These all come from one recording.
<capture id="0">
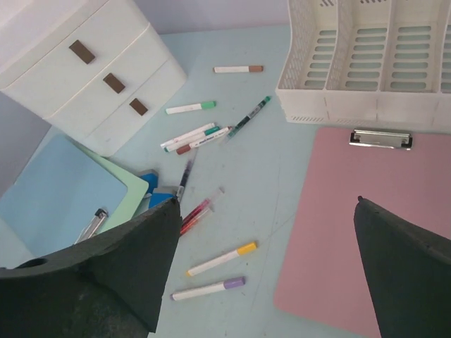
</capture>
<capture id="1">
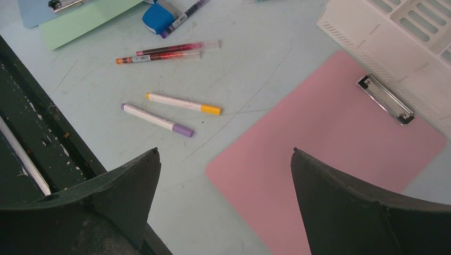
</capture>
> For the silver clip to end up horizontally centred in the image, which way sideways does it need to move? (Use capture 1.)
left
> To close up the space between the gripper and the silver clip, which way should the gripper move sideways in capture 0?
right
